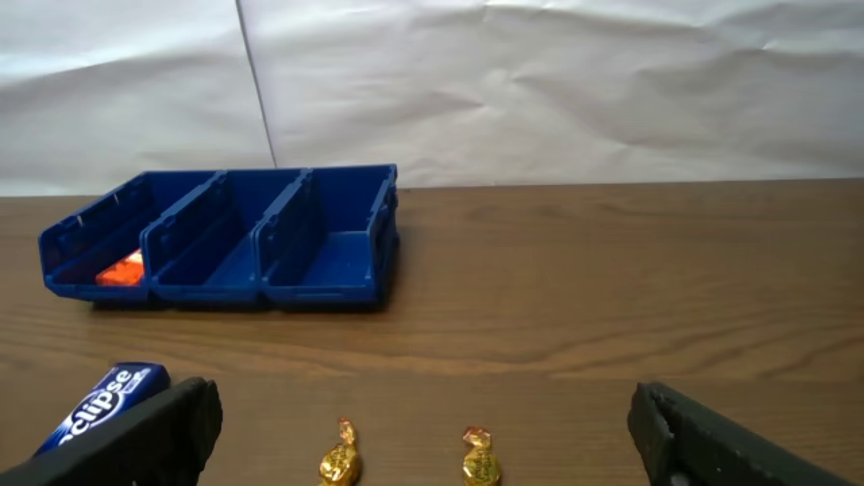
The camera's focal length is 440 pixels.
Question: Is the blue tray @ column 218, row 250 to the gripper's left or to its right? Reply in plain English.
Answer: For alignment with the blue tray, the direction of travel is left.

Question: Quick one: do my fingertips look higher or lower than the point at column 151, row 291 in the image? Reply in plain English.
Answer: The fingertips are lower in the image.

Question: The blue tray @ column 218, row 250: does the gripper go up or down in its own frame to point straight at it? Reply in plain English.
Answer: In the gripper's own frame, pointing straight at the blue tray @ column 218, row 250 requires the gripper to move down.

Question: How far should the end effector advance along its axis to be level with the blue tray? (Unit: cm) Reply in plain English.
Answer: The approach depth from the fingertips to the blue tray is about 32.8 cm.

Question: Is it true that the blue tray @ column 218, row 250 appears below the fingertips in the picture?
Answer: No.

